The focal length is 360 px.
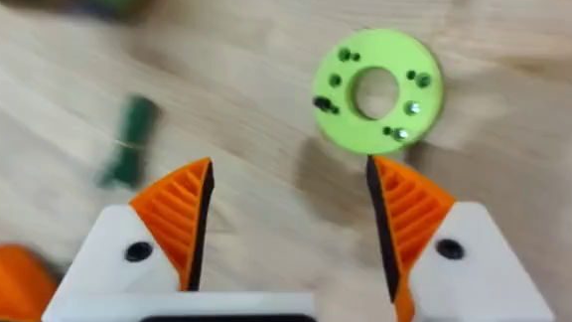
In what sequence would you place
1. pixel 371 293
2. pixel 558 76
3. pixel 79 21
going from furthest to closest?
pixel 79 21, pixel 371 293, pixel 558 76

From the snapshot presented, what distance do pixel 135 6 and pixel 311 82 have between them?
0.199 metres

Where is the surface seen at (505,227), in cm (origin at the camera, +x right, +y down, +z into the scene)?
(14.9, 4.5, 24.7)

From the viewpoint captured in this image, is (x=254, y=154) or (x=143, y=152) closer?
(x=254, y=154)

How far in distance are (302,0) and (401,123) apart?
5.21 inches

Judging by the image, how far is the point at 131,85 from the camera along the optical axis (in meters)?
0.381

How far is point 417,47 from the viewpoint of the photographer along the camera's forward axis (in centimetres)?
24.0

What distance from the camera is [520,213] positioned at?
24.2 centimetres

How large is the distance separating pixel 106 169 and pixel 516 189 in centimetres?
35.7

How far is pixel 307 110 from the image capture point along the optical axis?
29.9 centimetres

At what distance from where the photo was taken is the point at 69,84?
0.423m

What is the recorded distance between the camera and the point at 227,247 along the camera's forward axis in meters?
0.341

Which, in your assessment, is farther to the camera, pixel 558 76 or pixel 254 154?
pixel 254 154

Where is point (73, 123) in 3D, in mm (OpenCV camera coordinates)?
(-249, -44, 423)

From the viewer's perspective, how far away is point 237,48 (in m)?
0.323

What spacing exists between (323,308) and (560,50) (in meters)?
0.250

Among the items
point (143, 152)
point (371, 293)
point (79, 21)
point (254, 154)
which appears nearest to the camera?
point (371, 293)

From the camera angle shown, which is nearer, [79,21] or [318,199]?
[318,199]

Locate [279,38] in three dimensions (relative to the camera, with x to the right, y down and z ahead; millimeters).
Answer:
(-6, -104, 305)

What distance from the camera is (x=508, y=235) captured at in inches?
9.71

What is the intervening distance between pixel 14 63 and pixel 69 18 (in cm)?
12.0

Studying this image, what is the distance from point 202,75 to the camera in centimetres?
34.1

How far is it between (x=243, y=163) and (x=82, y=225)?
0.232 meters
